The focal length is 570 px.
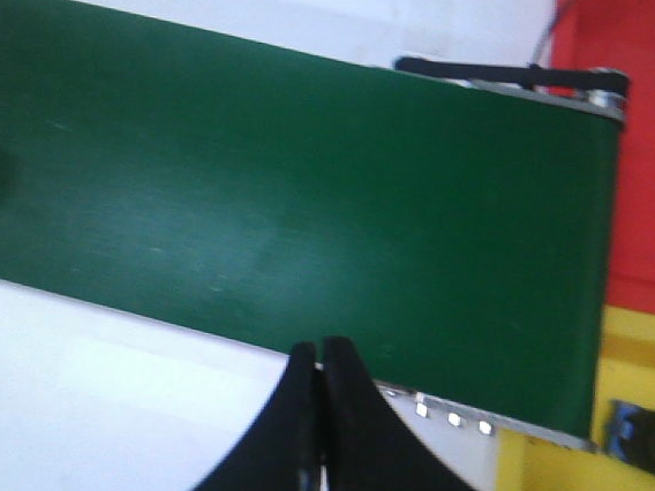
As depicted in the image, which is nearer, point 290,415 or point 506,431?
point 290,415

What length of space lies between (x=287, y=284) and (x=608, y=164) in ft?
0.540

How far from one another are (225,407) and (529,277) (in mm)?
178

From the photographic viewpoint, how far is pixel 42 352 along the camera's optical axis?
32.8cm

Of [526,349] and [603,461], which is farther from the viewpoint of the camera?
[603,461]

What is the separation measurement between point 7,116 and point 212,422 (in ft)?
0.633

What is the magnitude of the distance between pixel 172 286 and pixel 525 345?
16.2 centimetres

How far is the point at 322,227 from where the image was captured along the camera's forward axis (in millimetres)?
269

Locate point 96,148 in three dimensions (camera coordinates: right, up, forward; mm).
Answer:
(-113, 48, 276)

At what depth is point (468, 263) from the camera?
10.48 inches

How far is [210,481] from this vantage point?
6.9 cm

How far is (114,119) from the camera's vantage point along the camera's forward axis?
280 millimetres

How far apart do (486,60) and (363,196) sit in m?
0.158

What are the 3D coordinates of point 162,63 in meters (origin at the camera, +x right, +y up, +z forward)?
(-0.084, 0.092, 0.286)

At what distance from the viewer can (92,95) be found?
283mm

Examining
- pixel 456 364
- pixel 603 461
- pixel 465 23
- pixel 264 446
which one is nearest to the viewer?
pixel 264 446

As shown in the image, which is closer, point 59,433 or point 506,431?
point 506,431

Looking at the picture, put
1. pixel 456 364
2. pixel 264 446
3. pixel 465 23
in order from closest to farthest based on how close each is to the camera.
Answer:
pixel 264 446 → pixel 456 364 → pixel 465 23

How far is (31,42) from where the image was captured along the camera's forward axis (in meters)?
0.292

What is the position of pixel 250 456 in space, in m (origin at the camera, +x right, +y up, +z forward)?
(-0.010, -0.027, 0.074)

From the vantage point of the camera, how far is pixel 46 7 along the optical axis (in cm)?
29.6

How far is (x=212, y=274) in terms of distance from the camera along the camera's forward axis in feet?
0.866

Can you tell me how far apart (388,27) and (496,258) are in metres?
0.188
